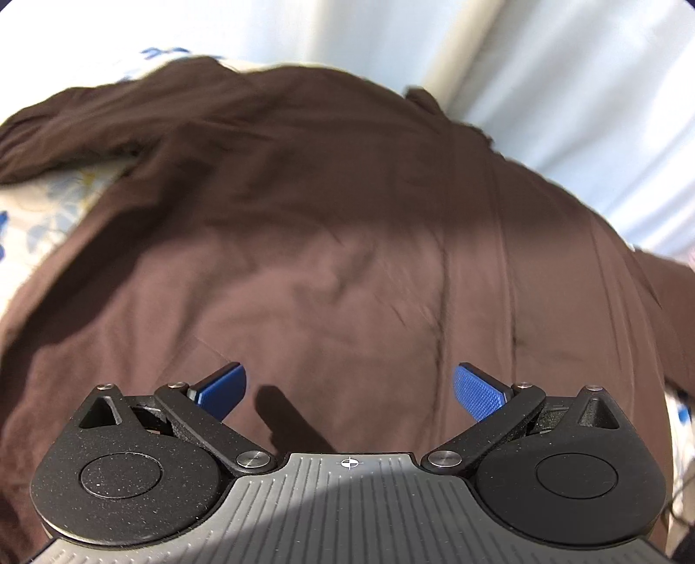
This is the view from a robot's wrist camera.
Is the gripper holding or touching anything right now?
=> No, its fingers are open and nothing is between them.
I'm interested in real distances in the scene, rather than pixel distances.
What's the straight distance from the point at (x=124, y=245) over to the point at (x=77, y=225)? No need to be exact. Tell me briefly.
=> Approximately 40 millimetres.
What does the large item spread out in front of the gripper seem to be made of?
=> Woven fabric
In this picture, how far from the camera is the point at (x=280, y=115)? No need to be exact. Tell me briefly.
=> 274 millimetres or so.
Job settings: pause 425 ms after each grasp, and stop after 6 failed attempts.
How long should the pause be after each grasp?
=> 425 ms
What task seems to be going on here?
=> Possibly folding or handling clothing
